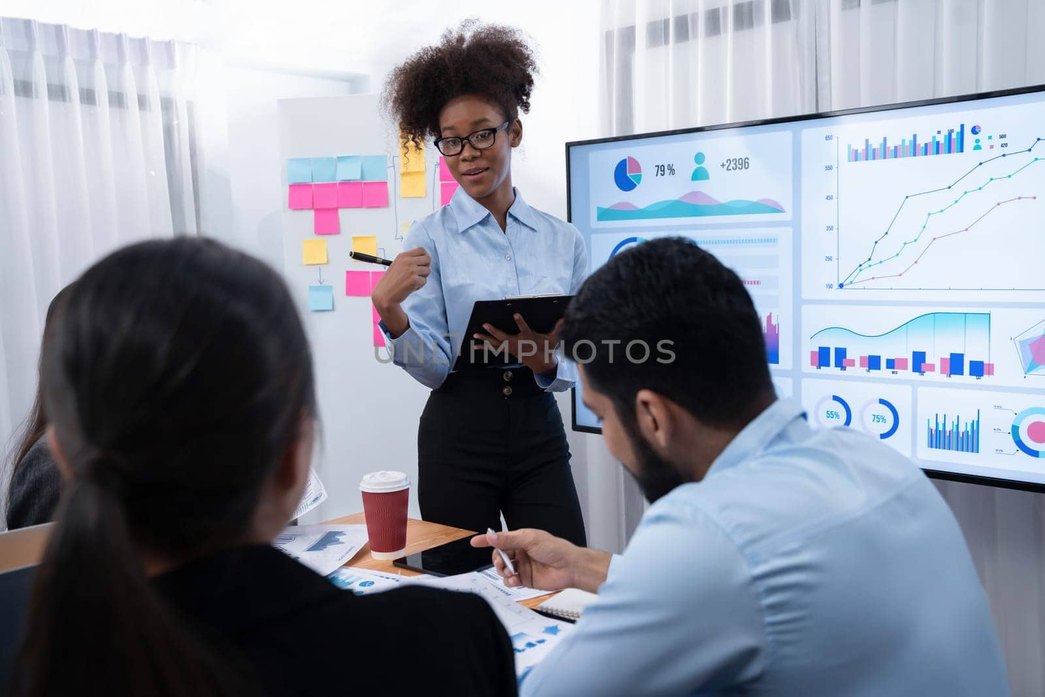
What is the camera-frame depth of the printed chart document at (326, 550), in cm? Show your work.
Edges: (274, 542), (367, 542)
Physical size across the line of sight: about 18.2 cm
Size in the image = 367 - 274 = 93 px
Focal length: about 820 px
Distance from the camera = focal length * physical size / size in the image = 820 * 18.2 / 93 = 160.5 cm
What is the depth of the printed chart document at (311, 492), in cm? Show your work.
Edges: (312, 469), (291, 520)
Physical size across the line of sight: about 11.6 cm
Size in the image = sqrt((312 - 291)^2 + (520 - 469)^2) = 55 px
Distance from the camera = focal length * physical size / size in the image = 820 * 11.6 / 55 = 172.9 cm
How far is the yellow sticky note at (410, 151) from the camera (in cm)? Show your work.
Edges: (402, 132), (402, 174)
Physical size across the line of sight: about 16.2 cm
Size in the image = 174 - 132 = 42 px
Distance from the camera = focal length * physical size / size in the image = 820 * 16.2 / 42 = 316.3 cm
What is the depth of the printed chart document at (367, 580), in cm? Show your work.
Edges: (331, 573), (403, 584)
Physical size across the line of sight: about 12.6 cm
Size in the image = sqrt((403 - 331)^2 + (584 - 573)^2) = 73 px
Distance from the camera = focal length * physical size / size in the image = 820 * 12.6 / 73 = 141.5 cm
